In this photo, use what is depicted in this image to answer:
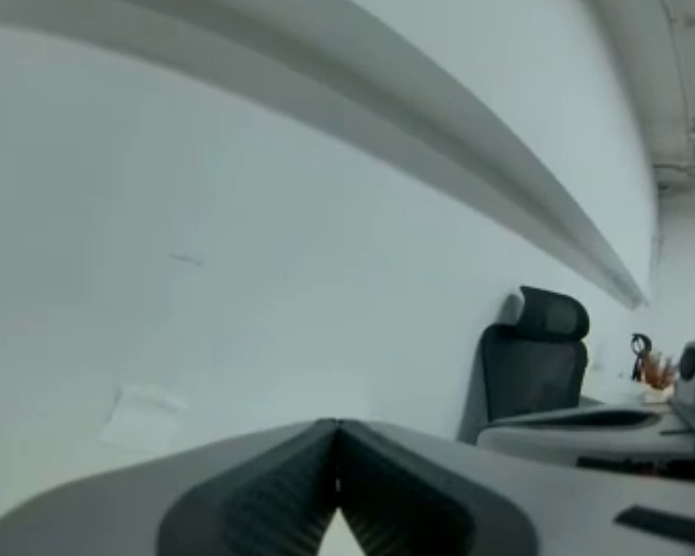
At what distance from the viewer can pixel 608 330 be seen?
2.095 metres

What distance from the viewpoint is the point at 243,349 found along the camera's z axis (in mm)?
524

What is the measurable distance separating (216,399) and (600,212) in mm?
1579

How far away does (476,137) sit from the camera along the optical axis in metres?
0.737

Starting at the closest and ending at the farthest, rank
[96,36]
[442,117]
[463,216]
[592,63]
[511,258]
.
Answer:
[96,36] → [442,117] → [463,216] → [511,258] → [592,63]

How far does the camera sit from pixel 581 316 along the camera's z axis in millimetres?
995

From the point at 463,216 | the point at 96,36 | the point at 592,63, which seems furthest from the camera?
the point at 592,63

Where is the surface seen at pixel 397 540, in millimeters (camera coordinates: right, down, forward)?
(14, 73, 72)

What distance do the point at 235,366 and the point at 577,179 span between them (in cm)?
120.8

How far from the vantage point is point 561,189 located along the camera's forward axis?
89.5cm

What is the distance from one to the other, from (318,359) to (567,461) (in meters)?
0.539

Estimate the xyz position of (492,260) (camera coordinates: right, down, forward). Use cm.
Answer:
(45.3, -5.3, 92.4)

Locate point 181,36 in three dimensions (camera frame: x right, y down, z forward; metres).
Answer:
(-0.268, -0.389, 0.391)

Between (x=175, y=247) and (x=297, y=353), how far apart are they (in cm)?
29.1

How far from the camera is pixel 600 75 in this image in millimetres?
1194

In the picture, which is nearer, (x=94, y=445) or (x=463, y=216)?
(x=94, y=445)

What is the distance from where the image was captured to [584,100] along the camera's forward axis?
39.12 inches

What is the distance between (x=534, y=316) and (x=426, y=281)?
48.0 cm

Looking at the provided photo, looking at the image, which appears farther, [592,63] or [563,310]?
[592,63]

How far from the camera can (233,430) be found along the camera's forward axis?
1.713ft

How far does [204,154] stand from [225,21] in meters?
0.246

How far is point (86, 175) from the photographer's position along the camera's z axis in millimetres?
358
